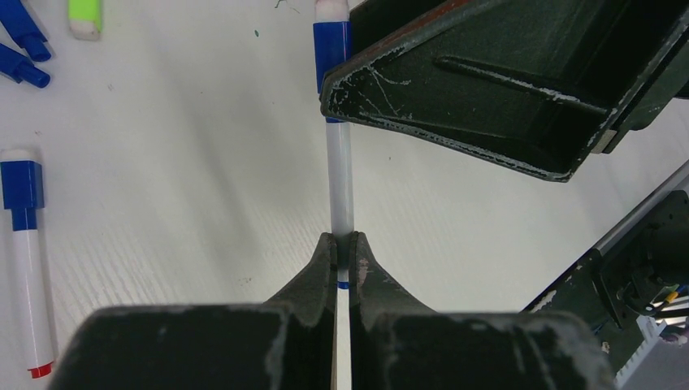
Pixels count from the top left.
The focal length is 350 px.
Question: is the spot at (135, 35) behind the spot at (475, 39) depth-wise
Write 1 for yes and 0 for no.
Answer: 1

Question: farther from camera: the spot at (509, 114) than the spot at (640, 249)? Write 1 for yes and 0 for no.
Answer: 0

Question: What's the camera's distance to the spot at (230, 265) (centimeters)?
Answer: About 21.6 centimetres from the camera.

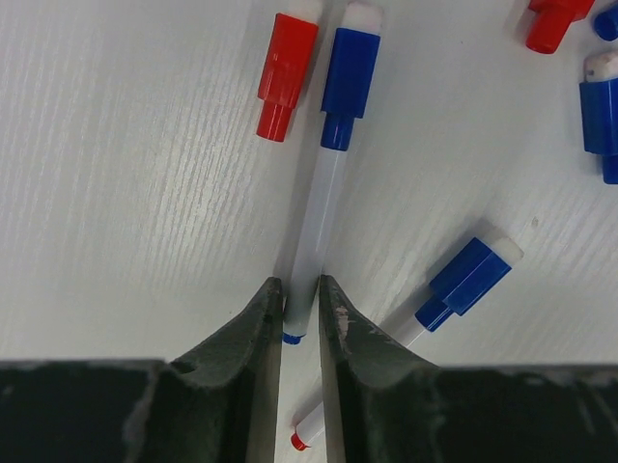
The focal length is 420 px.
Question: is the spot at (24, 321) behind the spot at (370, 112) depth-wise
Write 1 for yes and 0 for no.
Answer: 1

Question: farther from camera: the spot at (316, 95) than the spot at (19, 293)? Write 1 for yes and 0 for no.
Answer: 0

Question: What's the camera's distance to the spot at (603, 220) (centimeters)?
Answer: About 14.4 centimetres from the camera.

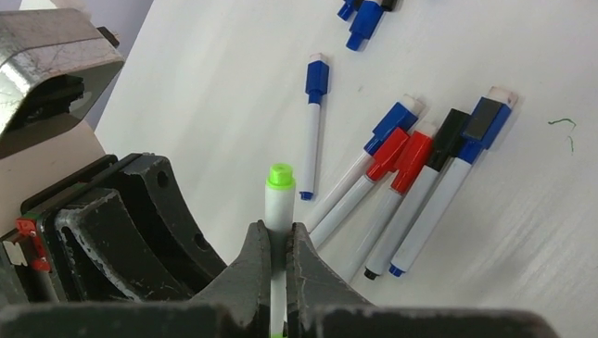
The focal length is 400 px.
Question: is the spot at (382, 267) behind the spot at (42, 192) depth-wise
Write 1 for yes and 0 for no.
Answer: 1

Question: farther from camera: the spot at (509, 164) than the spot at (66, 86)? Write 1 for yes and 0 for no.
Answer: 1

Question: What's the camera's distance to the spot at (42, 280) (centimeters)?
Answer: About 13.5 centimetres from the camera.

